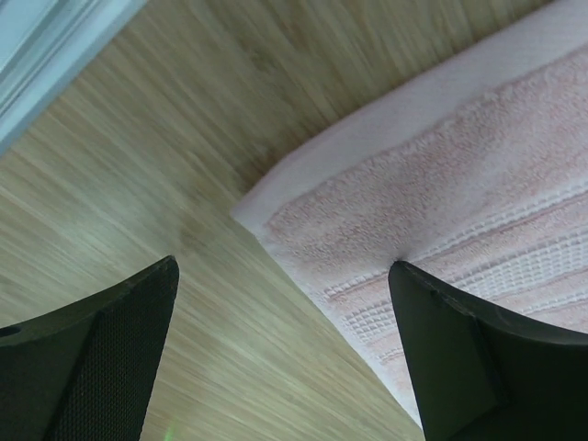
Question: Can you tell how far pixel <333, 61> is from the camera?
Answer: I'd estimate 10.4 cm.

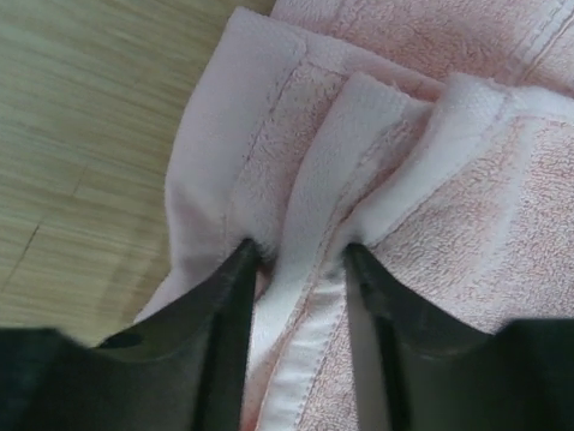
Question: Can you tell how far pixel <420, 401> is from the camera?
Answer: I'd estimate 5.9 cm.

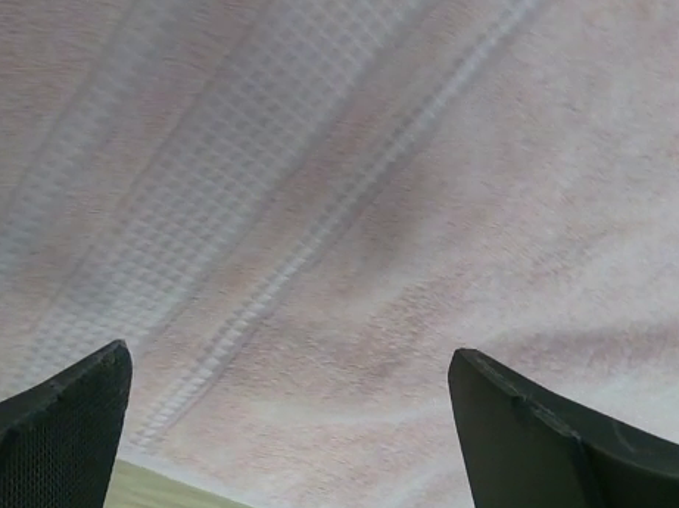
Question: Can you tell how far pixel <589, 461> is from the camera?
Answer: I'd estimate 8.1 cm.

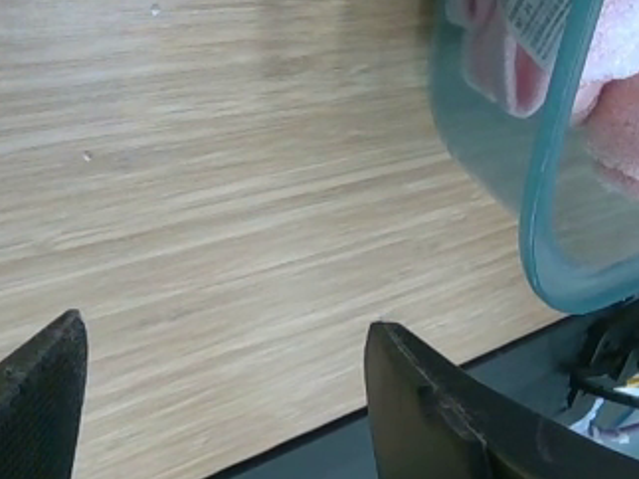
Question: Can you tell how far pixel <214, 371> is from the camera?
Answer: I'd estimate 28.6 cm.

